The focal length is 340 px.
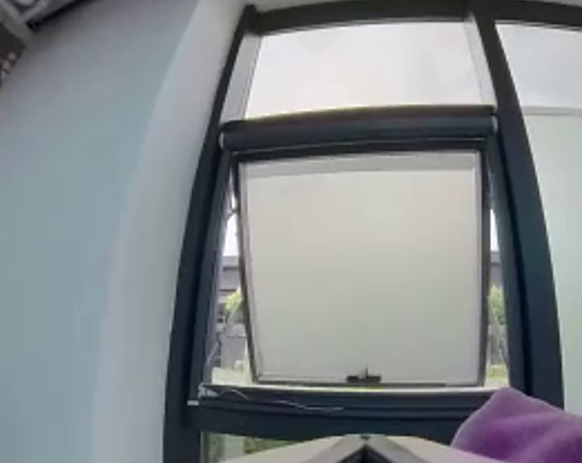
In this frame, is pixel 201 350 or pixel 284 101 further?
pixel 284 101

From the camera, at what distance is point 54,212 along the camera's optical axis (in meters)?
0.804

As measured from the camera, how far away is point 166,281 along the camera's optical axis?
84.4 centimetres

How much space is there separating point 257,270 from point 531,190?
847 mm

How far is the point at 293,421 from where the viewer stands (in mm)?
701

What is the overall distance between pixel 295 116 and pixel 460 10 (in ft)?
2.678

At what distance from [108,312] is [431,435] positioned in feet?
2.358

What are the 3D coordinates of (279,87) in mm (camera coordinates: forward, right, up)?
(1231, -52, 530)

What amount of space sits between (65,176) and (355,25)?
1.135 meters

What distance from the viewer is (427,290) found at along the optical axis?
94.7cm

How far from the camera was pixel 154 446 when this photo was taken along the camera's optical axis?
0.704 meters

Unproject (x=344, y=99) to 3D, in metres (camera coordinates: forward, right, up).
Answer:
(1.128, 0.171, 0.460)

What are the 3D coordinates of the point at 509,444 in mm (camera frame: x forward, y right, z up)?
(113, 97, -97)

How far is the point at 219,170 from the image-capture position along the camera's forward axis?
1.032 meters

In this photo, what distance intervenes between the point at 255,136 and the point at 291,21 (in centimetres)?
64.9

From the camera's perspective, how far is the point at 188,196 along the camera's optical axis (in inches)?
38.06

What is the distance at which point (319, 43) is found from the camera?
126.1 cm

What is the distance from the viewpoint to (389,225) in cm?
98.7

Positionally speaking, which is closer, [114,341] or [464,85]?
[114,341]

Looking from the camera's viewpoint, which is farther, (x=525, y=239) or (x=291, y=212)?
(x=291, y=212)

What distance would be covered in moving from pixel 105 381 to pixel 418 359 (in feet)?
2.779
